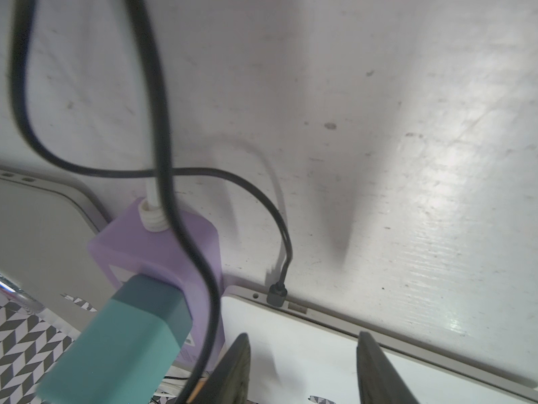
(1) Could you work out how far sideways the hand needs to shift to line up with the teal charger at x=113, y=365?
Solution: left: 2.5 inches
